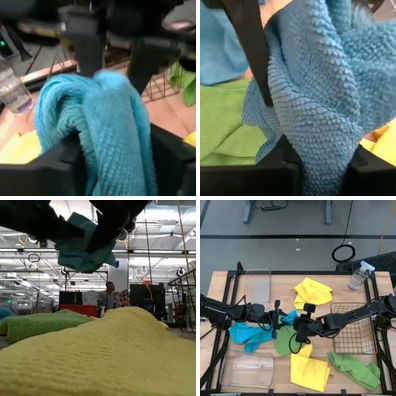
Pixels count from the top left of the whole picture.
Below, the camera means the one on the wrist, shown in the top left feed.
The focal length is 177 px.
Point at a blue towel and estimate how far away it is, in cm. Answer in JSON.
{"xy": [109, 128], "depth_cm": 7.3}
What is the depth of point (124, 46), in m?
0.137
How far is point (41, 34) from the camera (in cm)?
14.1
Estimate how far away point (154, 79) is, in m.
0.458
